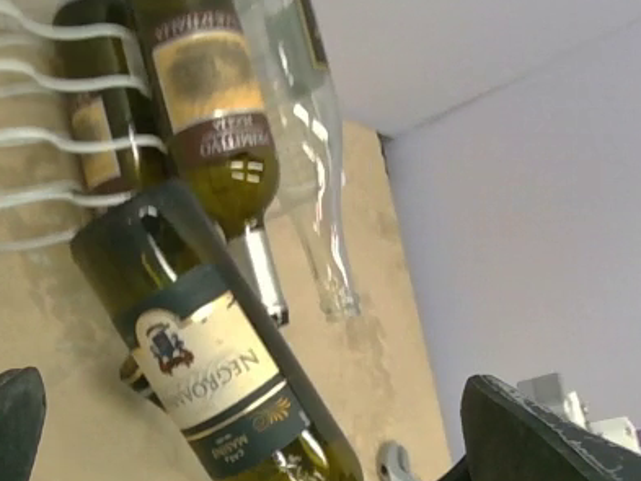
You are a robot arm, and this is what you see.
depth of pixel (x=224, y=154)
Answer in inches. 18.5 in
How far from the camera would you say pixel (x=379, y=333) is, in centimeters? 86.6 cm
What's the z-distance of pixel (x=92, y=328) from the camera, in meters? 0.534 m
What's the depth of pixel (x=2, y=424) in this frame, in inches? 4.7 in
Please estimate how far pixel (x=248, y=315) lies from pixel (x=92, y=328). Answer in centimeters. 22.1 cm
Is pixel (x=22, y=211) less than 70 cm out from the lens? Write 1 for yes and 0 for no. 1
